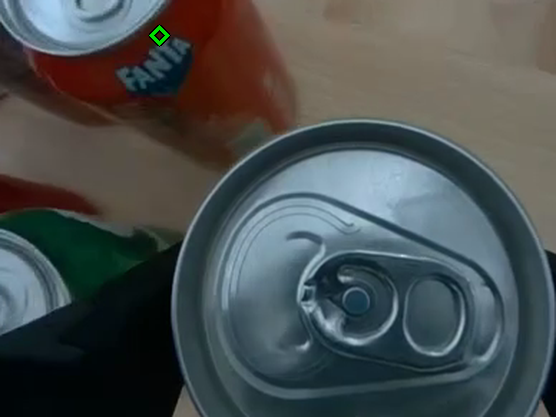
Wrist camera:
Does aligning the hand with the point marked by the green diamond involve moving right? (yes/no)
No
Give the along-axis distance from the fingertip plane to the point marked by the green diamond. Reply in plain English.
Approx. 4.3 centimetres.
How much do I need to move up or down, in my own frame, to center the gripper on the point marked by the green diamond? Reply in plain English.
You need 4.9 centimetres up.
